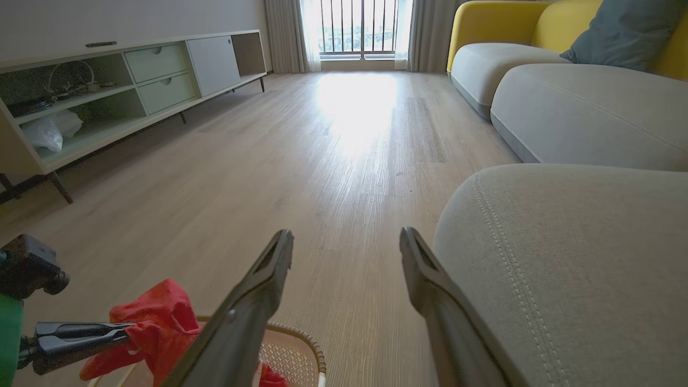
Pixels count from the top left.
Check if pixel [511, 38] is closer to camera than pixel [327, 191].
No.
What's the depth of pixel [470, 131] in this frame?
It's 145 centimetres away.
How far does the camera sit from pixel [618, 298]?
The camera is 19 centimetres from pixel [618, 298].
